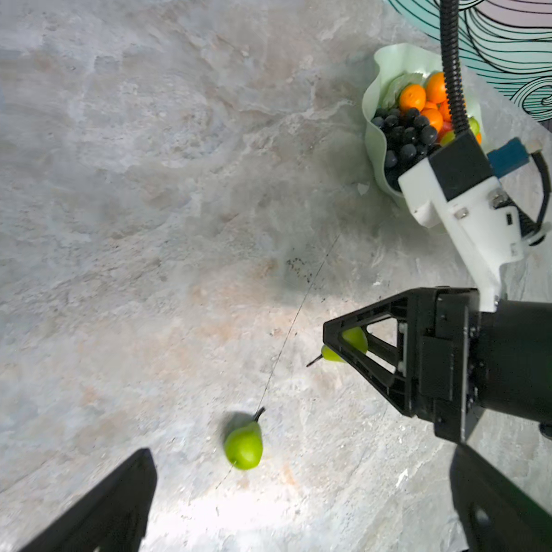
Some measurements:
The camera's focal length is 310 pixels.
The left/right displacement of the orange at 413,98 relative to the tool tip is 138 millimeters to the right.
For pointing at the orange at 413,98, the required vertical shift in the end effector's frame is up.
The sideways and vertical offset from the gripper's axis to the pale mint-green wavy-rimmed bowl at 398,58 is 119 millimeters to the right and 147 millimeters up.
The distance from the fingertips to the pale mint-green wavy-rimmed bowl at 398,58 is 428 millimeters.
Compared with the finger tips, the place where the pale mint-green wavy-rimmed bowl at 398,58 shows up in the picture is higher.
